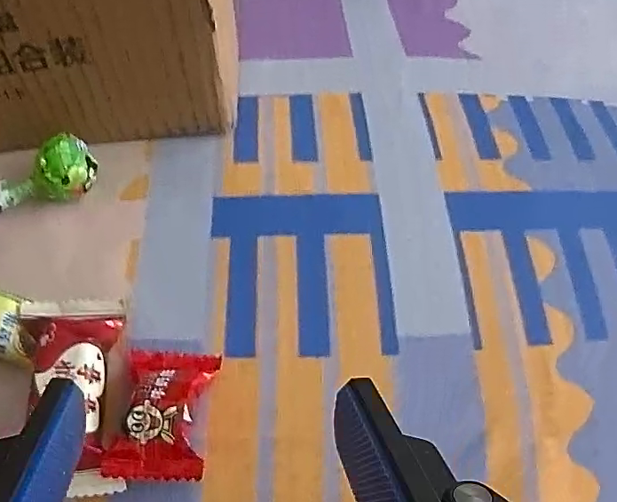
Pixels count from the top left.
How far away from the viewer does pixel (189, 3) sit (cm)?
15.7 centimeters

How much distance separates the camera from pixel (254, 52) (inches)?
9.7 inches

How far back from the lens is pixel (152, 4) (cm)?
15.6 centimeters

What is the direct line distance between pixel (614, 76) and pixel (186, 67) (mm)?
216 millimeters

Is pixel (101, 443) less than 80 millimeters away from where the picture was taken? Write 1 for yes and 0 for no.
0

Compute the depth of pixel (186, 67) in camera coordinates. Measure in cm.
18.0 centimeters

